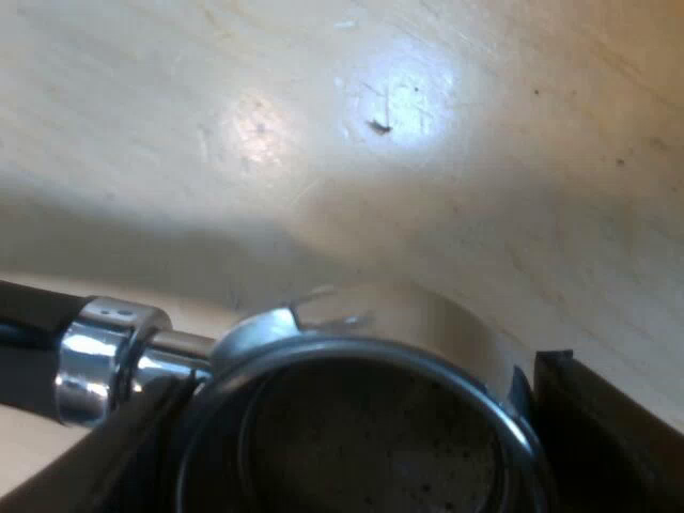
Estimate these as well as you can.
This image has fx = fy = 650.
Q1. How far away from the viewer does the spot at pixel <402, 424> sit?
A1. approx. 4.7 inches

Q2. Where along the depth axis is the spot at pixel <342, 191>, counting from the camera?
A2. approx. 5.7 inches

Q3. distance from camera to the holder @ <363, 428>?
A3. approx. 4.8 inches

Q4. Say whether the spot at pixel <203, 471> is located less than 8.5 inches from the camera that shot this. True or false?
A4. true

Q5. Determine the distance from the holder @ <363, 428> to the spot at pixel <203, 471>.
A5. approx. 1.2 inches

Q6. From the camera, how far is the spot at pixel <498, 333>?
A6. approx. 5.8 inches

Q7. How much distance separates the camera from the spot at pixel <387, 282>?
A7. approx. 5.9 inches

